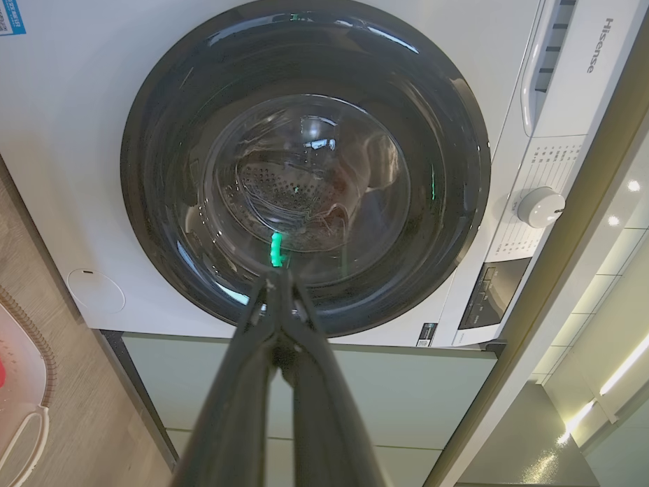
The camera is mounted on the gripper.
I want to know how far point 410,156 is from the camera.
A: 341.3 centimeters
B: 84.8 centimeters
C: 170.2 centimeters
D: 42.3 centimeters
D
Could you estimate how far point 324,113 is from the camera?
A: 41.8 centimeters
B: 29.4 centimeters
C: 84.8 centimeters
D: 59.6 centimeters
A
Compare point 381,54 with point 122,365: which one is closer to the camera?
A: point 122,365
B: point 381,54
B
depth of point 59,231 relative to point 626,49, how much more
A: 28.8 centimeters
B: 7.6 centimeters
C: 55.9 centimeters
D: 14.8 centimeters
D
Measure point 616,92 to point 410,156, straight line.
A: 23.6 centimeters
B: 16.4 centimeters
A
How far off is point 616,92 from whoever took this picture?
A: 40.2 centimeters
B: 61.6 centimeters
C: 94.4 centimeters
A
